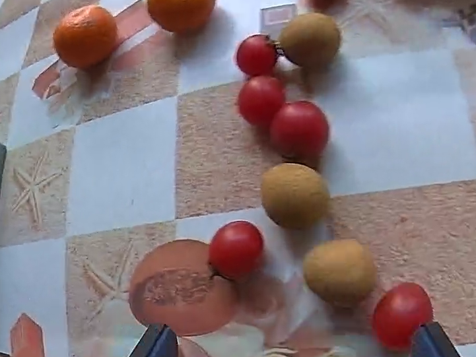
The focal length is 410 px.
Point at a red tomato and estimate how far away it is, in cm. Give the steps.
Pixel: (403, 307)
Endpoints: (380, 341), (423, 288)
Size in pixels = √((423 − 380)² + (341 − 288)²) = 68 px
Real size ≈ 2.4 cm
Depth = focal length × real size / size in pixels = 410 × 2.4 / 68 = 14.5 cm
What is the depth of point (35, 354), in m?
0.177
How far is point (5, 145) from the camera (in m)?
0.212
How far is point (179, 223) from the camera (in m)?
0.173
